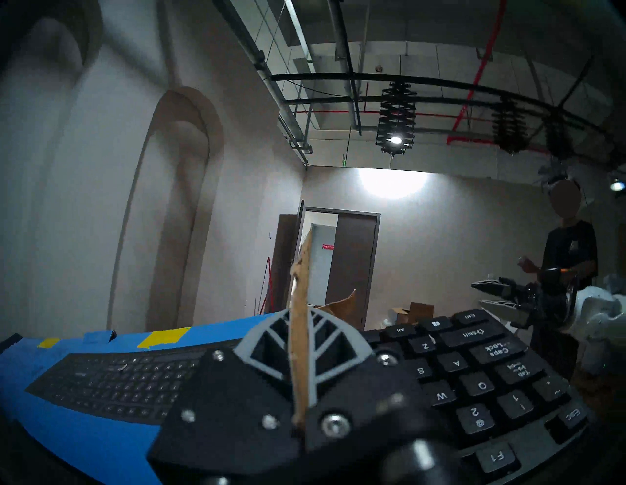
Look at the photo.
1. Measure the straight-line distance from the spot at pixel 351,197 to the spot at pixel 226,52. Measure in meters. Roughly is fine.
3.2 m
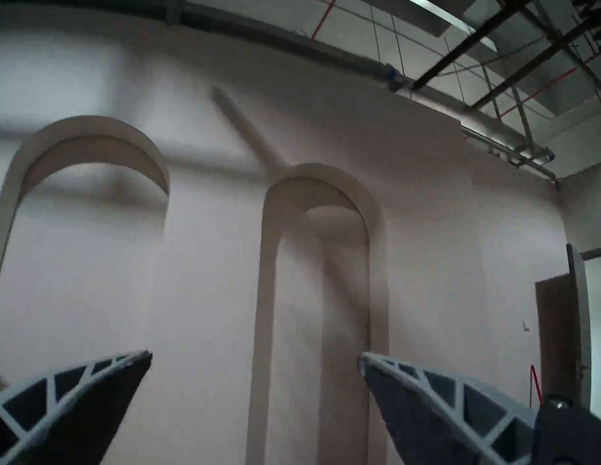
2. Measure the straight-line distance from the spot at pixel 391,320 to the spot at pixel 138,135. Measure in meters. Roughly is fine.
1.8 m
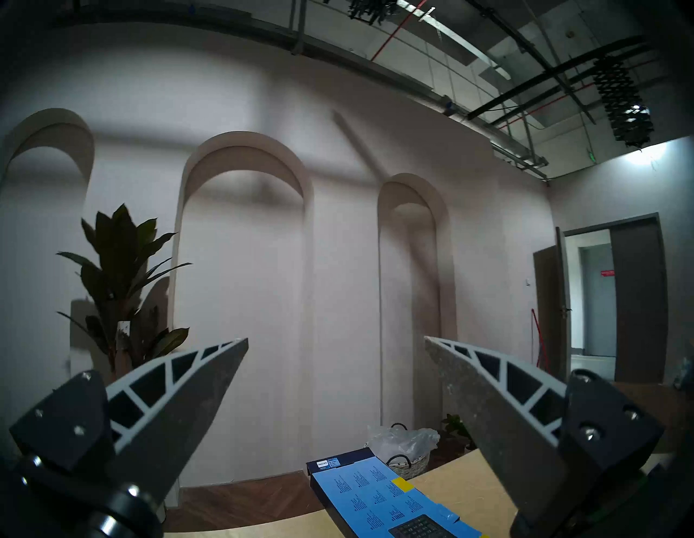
3. Measure the straight-line distance from the spot at pixel 583,190 to the spot at pixel 417,103. Measure in meters. Roughly is fine.
3.1 m
